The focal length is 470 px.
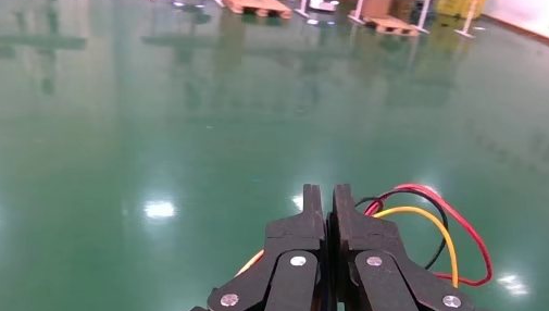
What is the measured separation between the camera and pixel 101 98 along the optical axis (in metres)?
3.470

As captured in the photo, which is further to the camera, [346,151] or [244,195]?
[346,151]

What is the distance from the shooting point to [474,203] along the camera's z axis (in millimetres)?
2933

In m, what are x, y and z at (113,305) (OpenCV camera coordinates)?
(-0.645, 0.604, 1.893)

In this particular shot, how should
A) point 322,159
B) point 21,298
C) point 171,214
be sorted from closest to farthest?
point 21,298, point 171,214, point 322,159

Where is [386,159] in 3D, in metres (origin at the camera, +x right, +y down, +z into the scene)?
(0.813, 0.031, 3.396)

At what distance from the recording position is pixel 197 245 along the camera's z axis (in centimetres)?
227.3

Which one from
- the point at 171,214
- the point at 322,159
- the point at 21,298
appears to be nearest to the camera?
the point at 21,298

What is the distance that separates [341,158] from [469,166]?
97.8 cm

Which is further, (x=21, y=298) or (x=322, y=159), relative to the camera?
(x=322, y=159)

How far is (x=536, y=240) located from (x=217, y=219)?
6.043 ft

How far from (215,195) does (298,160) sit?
0.723m

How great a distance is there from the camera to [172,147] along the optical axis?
3015 mm

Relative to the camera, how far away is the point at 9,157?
103.98 inches

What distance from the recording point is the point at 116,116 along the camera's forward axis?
128.16 inches

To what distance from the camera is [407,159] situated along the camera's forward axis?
3.446m

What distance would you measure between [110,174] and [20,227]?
58.5 centimetres

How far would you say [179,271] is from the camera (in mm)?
2107

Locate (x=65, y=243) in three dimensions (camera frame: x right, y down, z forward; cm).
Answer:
(-93.0, 39.5, 214.0)

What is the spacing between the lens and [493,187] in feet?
10.414

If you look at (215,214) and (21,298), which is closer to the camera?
(21,298)

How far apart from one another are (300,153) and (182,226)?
1.144 m

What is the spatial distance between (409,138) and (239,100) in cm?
138.2
